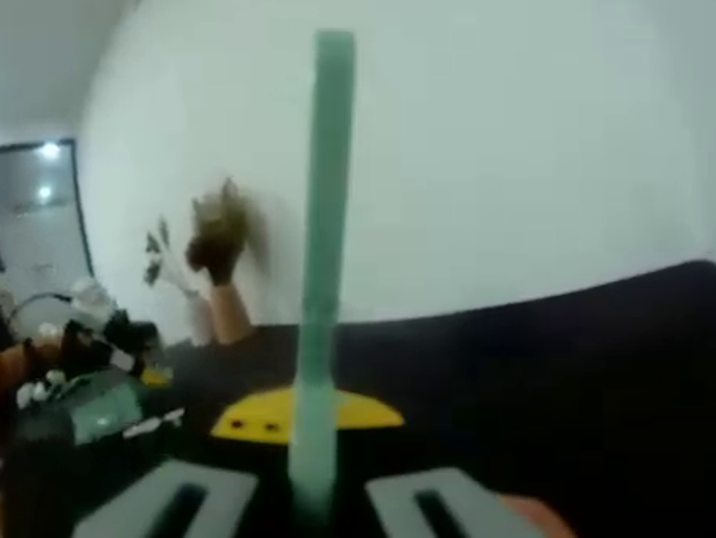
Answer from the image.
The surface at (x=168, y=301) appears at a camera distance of 119.9 cm.
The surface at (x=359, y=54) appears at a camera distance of 51.2 cm.
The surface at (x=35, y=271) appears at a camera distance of 160.7 cm.
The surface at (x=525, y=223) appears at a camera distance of 45.5 cm.
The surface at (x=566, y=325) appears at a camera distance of 34.8 cm.
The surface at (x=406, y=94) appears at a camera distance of 49.4 cm.
